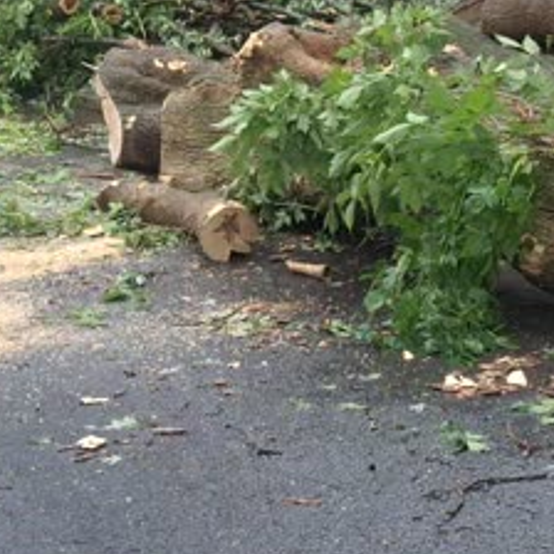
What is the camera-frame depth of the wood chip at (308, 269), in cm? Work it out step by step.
Edges: (284, 266), (327, 272)
Real size parallel to the image plane ≈ 19.0 cm
Size in pixels = √((327 - 284)² + (272 - 266)²) = 43 px
Focal length ≈ 1380 px
Distance from the camera = focal length · real size / size in pixels = 1380 · 19.0 / 43 = 609.8 cm
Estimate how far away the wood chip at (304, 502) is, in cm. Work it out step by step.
Edges: (282, 501), (322, 502)
Real size parallel to the image plane ≈ 11.1 cm
Size in pixels = √((322 - 282)² + (502 - 501)²) = 40 px
Distance from the camera = focal length · real size / size in pixels = 1380 · 11.1 / 40 = 382.9 cm
